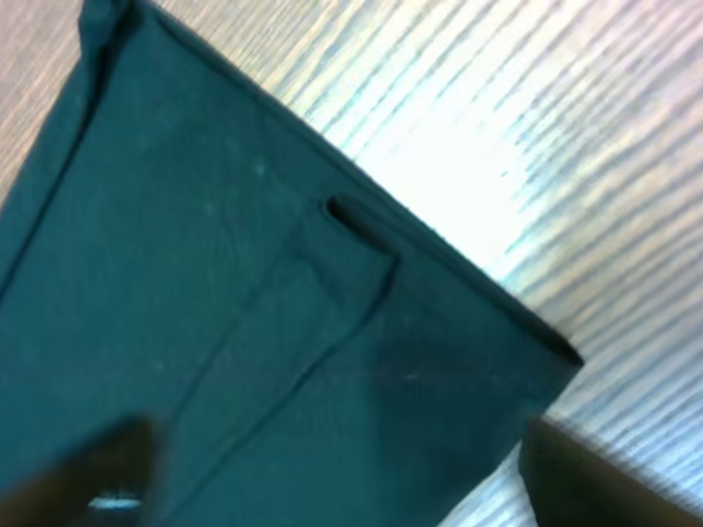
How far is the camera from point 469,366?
199 millimetres

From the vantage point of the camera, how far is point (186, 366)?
24.0cm

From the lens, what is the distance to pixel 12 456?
282mm

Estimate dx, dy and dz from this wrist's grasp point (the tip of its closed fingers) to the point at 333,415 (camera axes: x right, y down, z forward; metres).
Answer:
(-0.005, 0.035, 0.122)

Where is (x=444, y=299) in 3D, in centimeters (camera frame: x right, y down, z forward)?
(3.9, 1.5, 20.0)

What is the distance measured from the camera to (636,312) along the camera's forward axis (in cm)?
17.9

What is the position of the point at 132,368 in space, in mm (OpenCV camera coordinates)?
(-118, 56, 251)

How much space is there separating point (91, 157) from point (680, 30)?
0.897ft

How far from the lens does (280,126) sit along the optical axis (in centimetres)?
21.9

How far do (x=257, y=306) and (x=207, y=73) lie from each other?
0.117 meters

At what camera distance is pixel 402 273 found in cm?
20.5

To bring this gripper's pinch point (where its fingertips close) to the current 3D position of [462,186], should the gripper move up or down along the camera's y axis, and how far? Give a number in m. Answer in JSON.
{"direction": "up", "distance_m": 0.066}

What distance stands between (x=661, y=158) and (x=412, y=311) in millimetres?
109

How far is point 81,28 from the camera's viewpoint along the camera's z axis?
0.251 meters

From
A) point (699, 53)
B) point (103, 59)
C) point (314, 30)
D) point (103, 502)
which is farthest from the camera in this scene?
point (103, 59)

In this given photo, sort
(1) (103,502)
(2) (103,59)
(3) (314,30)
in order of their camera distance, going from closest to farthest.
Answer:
1. (1) (103,502)
2. (3) (314,30)
3. (2) (103,59)

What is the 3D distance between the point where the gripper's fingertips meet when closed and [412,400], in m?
0.118

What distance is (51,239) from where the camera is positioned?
10.44 inches

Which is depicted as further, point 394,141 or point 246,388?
point 246,388

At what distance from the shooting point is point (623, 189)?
179 millimetres

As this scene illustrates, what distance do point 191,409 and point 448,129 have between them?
184 millimetres

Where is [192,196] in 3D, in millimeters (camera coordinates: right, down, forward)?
(-80, -33, 235)

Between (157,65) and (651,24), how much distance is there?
21.8 cm

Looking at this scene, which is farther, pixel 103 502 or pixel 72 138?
pixel 72 138

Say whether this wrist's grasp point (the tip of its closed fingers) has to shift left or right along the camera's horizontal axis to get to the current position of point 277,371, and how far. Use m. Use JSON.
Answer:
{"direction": "left", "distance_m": 0.032}

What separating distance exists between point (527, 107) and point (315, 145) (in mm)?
90

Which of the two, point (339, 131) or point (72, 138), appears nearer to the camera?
point (339, 131)
